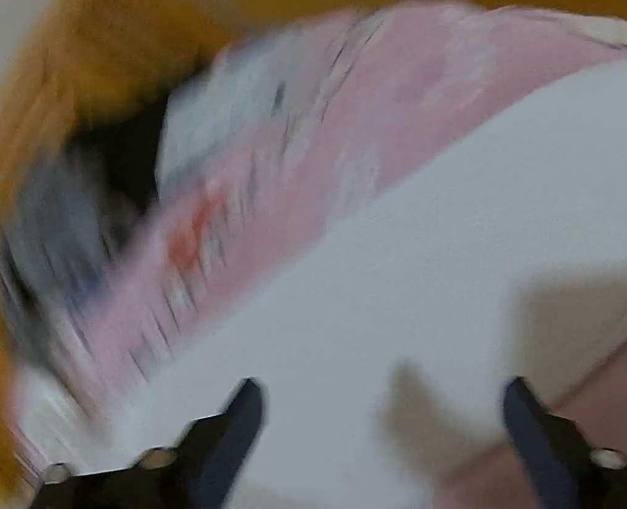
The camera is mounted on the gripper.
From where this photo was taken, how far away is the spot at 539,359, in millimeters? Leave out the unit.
143
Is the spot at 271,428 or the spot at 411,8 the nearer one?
spot at 271,428
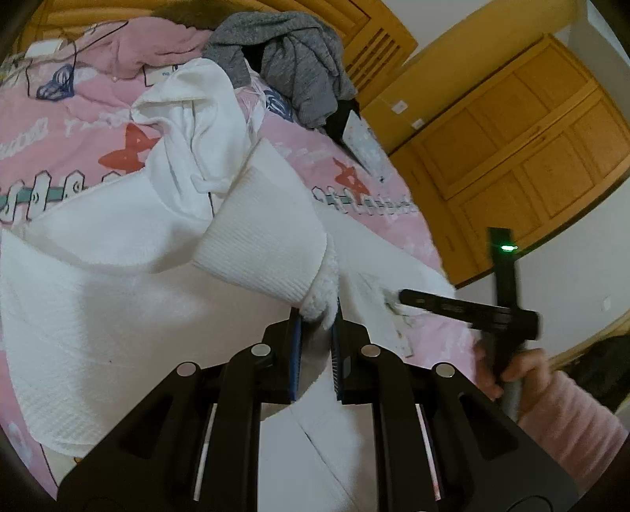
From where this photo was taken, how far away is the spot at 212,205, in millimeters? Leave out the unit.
346
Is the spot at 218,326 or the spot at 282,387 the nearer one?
spot at 282,387
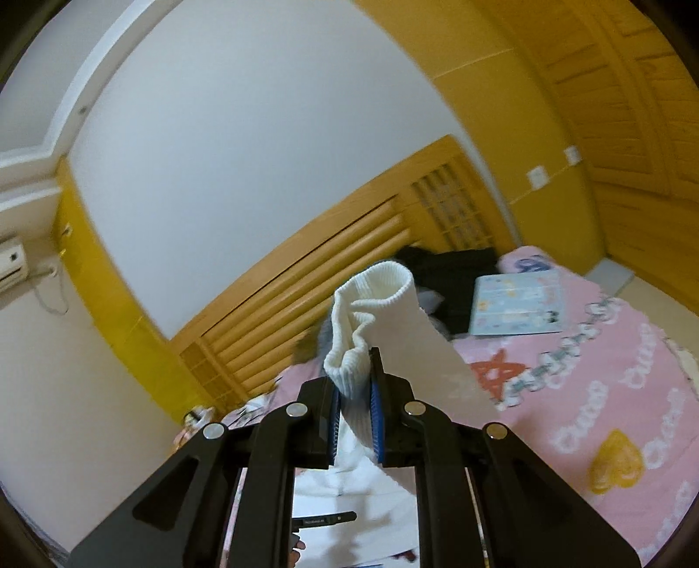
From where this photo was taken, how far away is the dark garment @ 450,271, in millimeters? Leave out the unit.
855
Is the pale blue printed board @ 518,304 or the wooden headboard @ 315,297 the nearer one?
pale blue printed board
